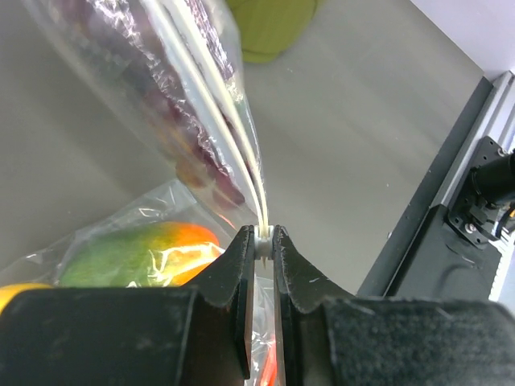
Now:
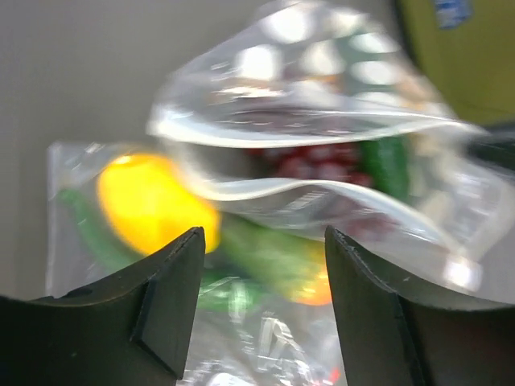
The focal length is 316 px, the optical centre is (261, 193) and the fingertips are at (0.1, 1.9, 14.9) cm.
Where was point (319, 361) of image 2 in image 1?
[264, 331]
